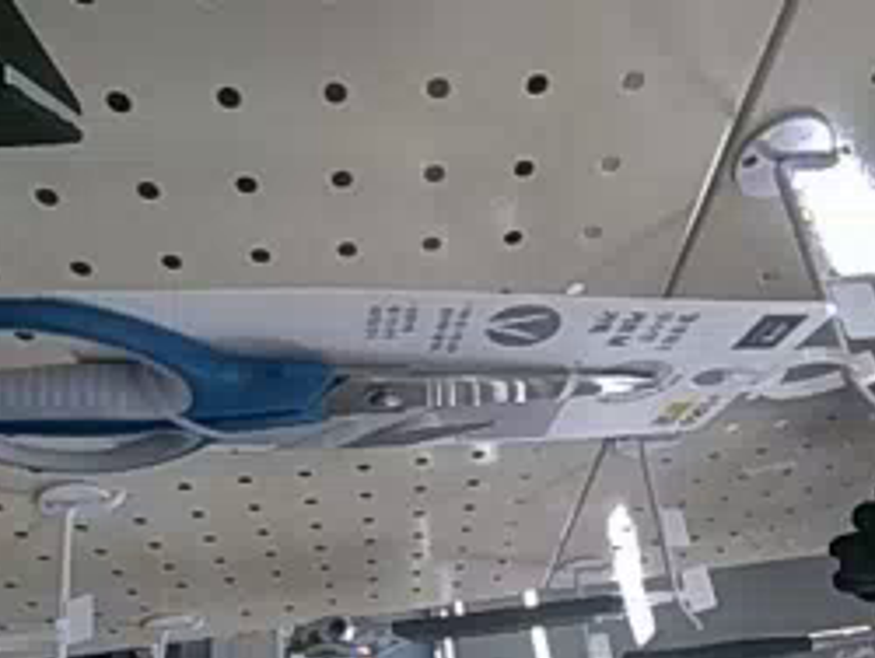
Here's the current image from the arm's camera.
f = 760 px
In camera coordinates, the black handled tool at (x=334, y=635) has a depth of 31.9 centimetres.
